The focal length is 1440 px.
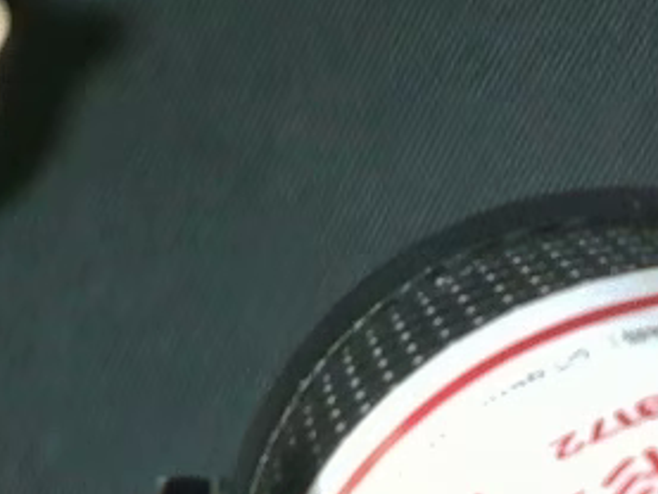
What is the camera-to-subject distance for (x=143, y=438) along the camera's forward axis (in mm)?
376

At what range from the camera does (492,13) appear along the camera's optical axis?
36.5 centimetres

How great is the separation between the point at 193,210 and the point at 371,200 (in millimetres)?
46

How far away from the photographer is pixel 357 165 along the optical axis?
0.369 m

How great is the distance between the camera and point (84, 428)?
14.82 inches

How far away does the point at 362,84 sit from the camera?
367 millimetres

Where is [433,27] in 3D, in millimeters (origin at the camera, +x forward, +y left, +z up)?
(366, -26, 56)

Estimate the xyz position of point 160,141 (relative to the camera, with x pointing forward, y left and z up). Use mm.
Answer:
(369, 43, 27)

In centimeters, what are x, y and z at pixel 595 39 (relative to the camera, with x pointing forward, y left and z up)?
(36.6, -6.7, 5.2)

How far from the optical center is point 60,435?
1.236 feet

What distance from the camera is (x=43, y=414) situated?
0.376m

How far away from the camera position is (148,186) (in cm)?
37.0

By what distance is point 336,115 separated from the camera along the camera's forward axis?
36.8 cm
